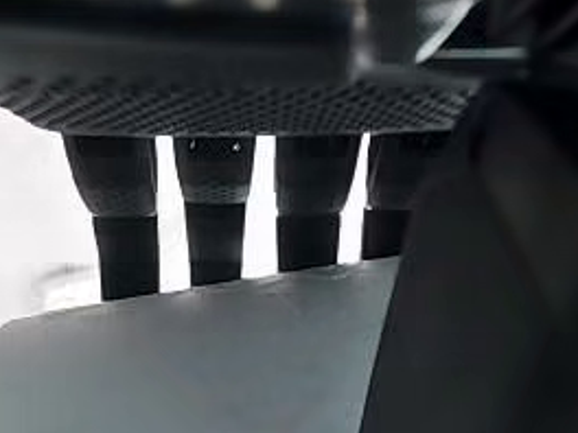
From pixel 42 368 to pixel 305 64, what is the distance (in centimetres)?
7.1

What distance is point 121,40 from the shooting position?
0.179 ft

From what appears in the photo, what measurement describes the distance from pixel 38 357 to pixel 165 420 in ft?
0.086

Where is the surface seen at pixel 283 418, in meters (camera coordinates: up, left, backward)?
(-0.030, 0.001, -0.092)

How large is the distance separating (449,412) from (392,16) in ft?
0.105

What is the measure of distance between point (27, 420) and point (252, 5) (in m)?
0.075

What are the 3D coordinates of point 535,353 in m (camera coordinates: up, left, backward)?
(-0.010, -0.018, -0.047)

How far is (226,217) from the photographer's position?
5.40 inches

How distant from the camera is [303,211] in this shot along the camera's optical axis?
0.134 meters

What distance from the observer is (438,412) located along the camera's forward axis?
2.19 inches

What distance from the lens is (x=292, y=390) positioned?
9.5 centimetres

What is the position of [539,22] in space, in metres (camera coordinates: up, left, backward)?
(0.014, -0.018, -0.053)

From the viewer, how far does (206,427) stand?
0.093 meters

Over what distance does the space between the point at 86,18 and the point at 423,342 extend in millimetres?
39

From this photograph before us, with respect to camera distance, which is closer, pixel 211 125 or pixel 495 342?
pixel 495 342

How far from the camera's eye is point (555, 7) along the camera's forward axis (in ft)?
0.172

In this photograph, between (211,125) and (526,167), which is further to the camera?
(211,125)

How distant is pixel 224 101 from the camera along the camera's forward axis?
71mm

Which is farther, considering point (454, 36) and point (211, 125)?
point (211, 125)

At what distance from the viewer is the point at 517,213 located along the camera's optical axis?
0.049 metres
